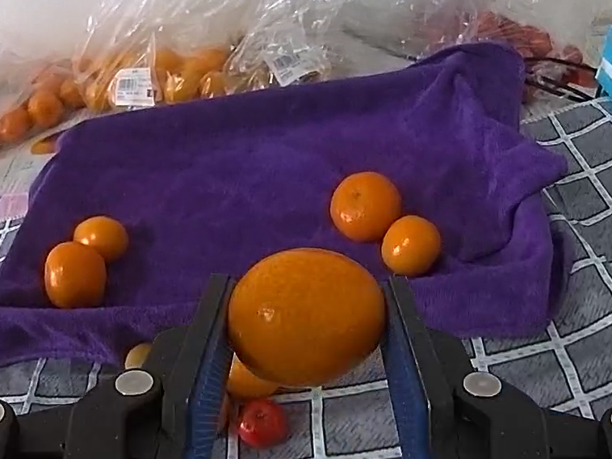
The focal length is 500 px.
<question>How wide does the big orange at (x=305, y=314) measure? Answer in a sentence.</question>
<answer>The true width of the big orange at (x=305, y=314) is 3.4 centimeters.</answer>
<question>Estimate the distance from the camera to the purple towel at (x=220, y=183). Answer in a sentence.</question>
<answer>The range from the camera to the purple towel at (x=220, y=183) is 36.2 centimeters.</answer>
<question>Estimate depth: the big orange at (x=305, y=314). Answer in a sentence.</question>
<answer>In camera coordinates, the big orange at (x=305, y=314) has a depth of 9.7 centimeters.</answer>
